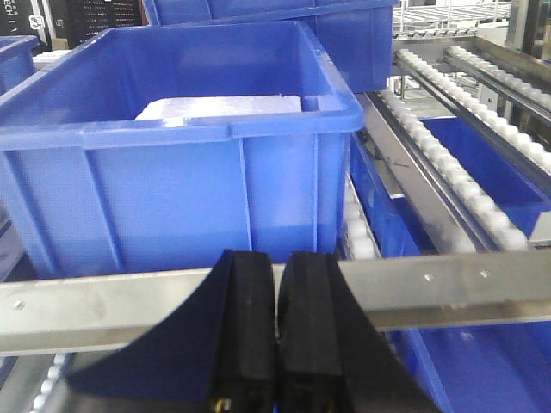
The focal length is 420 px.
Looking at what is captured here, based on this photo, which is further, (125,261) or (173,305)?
(125,261)

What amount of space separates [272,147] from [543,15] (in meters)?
0.961

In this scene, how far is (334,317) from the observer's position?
0.290ft

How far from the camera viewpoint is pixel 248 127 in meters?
0.371

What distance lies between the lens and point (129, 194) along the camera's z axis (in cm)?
41.3

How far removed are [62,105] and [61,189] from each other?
175 millimetres

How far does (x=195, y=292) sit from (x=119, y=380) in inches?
1.24

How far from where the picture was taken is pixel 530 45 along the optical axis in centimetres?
103.5

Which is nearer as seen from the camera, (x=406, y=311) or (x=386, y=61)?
(x=406, y=311)

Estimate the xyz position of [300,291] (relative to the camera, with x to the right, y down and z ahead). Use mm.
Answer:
(8, 24, 97)

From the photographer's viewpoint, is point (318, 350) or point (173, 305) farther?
point (173, 305)

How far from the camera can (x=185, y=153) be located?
1.280ft

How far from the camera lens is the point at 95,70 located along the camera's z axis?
0.648 metres

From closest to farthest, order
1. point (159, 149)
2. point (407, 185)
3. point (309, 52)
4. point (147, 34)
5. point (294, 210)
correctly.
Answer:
point (159, 149), point (294, 210), point (407, 185), point (309, 52), point (147, 34)

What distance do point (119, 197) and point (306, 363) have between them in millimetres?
373

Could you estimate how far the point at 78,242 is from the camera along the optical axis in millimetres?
437

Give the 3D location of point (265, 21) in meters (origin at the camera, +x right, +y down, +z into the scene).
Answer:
(0.000, -0.304, 0.778)

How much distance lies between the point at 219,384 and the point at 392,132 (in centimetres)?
66.0

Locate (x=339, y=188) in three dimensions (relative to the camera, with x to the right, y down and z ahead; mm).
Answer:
(74, 1, 424)

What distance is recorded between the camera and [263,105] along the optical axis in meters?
0.658

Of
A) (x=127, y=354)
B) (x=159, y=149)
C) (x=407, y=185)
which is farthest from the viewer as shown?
(x=407, y=185)

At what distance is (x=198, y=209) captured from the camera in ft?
1.389

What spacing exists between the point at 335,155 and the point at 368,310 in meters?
0.163
